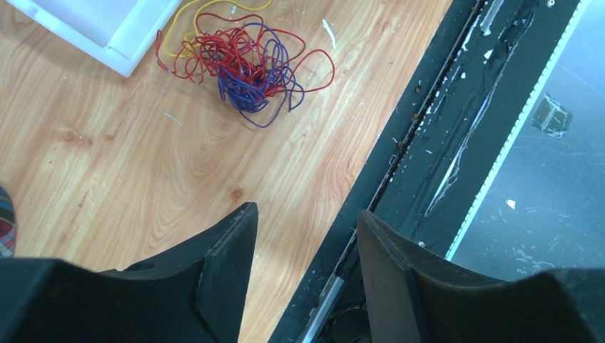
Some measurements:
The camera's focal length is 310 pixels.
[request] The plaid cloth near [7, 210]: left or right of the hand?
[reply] Left.
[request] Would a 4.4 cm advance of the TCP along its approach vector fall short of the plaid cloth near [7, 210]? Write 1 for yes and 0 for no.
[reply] 1
